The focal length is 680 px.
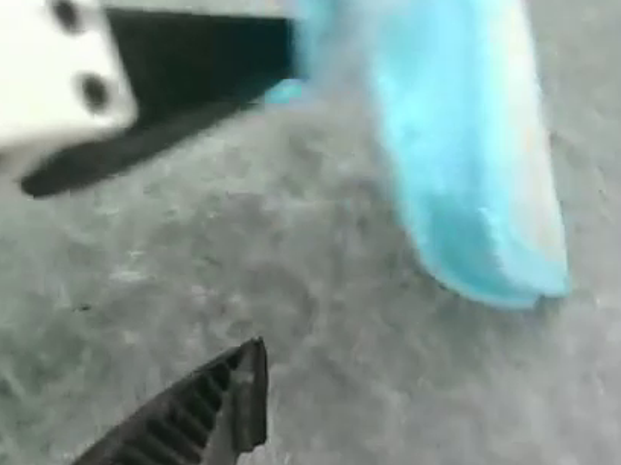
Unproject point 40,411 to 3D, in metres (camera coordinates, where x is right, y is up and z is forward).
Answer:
(-0.085, -0.056, 0.218)

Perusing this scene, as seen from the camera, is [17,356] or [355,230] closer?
[17,356]

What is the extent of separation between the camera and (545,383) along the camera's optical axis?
277 mm

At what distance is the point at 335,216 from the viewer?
26.8 cm

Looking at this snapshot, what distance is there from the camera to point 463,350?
0.883 ft

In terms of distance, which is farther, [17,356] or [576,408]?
[576,408]

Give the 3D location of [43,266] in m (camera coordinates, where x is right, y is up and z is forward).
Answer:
(-0.088, -0.011, 0.230)

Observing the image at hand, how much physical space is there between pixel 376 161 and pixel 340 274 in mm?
52

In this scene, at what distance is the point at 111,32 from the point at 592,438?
0.807ft

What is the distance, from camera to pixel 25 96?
0.316ft

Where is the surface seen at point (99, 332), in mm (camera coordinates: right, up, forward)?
(-70, -33, 230)

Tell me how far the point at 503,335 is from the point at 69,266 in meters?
0.168

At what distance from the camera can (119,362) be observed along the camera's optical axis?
0.229m

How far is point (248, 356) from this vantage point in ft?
0.408

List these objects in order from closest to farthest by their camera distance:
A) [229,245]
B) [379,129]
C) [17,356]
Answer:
[17,356]
[229,245]
[379,129]

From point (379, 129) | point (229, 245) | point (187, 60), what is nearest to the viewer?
point (187, 60)

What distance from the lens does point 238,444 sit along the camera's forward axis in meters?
0.116

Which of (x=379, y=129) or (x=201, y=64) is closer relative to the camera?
(x=201, y=64)

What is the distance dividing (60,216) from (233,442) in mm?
148

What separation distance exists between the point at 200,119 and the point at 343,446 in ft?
0.498

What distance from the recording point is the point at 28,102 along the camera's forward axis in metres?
0.097

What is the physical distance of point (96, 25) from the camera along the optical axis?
0.111 meters

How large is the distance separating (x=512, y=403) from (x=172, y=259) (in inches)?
5.67
